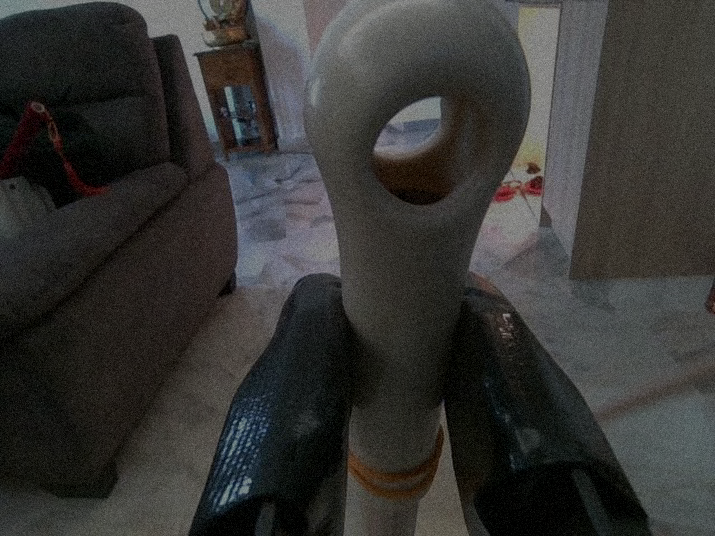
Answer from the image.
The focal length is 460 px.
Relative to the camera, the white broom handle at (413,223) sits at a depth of 6.3 centimeters.
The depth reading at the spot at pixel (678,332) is 116.8 centimeters.
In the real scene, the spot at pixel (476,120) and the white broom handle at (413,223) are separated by 1.7 centimeters, point to point.
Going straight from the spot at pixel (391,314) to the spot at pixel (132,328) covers 101.9 centimeters.
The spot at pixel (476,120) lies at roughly 6.3 centimeters from the camera.
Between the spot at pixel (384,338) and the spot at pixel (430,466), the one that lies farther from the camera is the spot at pixel (430,466).
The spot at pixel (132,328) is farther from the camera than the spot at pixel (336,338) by 88.3 centimeters.
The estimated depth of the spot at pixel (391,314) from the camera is 7.2 centimeters.
